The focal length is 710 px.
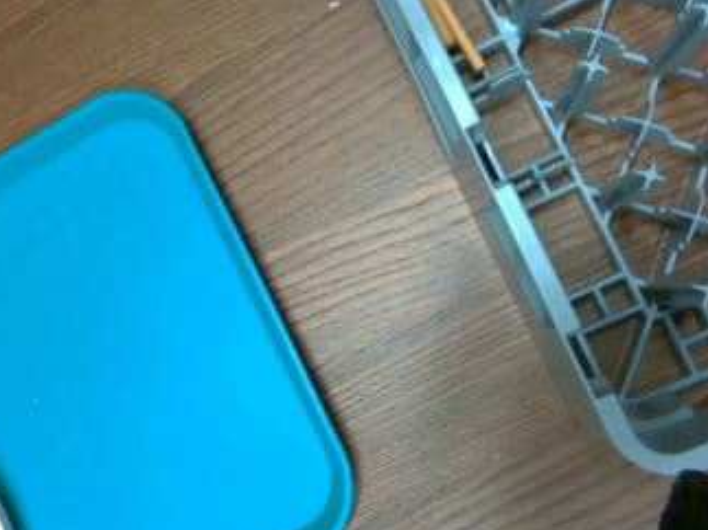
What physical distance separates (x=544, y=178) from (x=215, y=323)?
20.7 cm

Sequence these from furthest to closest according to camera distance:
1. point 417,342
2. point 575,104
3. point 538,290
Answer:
point 417,342 → point 575,104 → point 538,290

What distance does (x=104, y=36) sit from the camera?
0.45 m

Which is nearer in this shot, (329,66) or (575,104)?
(575,104)

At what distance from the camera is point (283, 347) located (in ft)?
1.35

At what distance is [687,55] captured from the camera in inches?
13.95

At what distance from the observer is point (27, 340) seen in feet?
1.47

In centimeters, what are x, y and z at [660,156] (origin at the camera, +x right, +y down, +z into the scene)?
(16.2, -5.8, 38.3)

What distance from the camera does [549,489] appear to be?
39.6 cm

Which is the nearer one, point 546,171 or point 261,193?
point 546,171

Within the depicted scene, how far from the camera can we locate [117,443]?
43.5cm

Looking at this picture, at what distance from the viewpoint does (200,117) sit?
435mm

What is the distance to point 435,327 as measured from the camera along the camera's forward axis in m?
0.41

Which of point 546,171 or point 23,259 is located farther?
point 23,259

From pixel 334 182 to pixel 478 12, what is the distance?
0.13m

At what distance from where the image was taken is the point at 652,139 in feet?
1.25

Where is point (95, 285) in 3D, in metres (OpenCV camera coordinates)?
(-0.163, 0.013, 0.441)

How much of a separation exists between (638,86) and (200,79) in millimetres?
254

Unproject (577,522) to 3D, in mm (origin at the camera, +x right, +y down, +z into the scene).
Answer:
(120, 139, 394)

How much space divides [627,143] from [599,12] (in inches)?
2.88

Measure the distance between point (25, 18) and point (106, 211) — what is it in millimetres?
145

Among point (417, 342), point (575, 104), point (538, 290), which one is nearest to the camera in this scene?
point (538, 290)

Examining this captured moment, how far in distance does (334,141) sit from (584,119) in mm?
140
